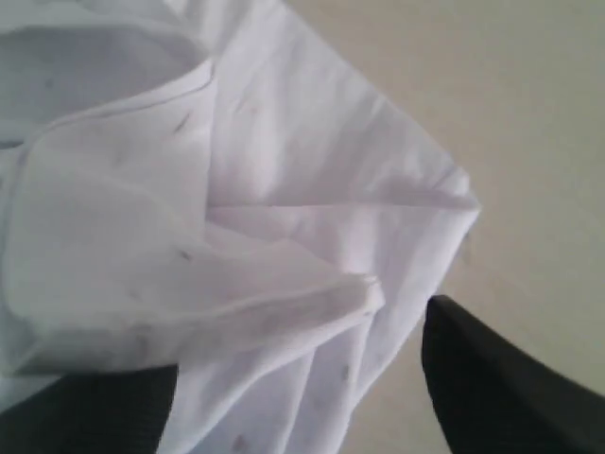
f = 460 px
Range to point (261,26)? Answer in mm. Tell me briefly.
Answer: Point (261,26) appears at a camera distance of 195 mm.
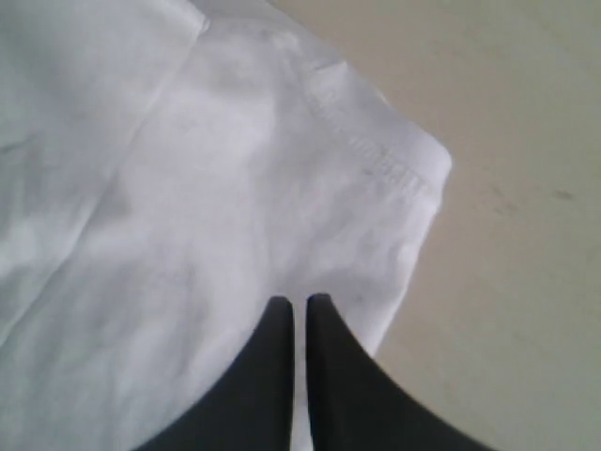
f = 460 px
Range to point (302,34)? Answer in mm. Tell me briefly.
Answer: Point (302,34) appears at a camera distance of 226 mm.
